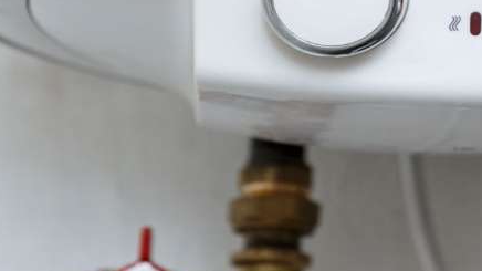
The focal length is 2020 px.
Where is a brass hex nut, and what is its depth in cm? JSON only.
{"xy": [274, 214], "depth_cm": 86.9}
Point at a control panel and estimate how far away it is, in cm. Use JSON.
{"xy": [419, 24], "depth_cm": 70.5}
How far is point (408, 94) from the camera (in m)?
0.706
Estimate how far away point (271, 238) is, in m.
0.873
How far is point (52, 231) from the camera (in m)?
0.922
